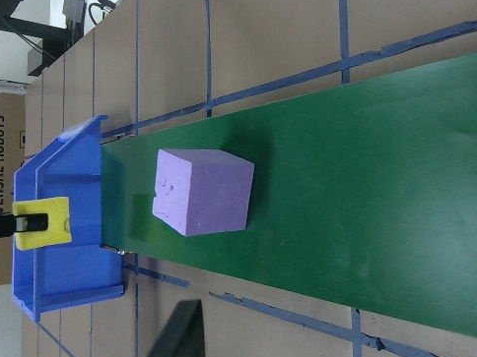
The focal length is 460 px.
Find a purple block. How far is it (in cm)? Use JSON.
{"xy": [203, 193], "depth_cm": 36.8}
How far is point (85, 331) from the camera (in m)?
0.936
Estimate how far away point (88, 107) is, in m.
0.975
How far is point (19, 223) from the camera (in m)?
0.510
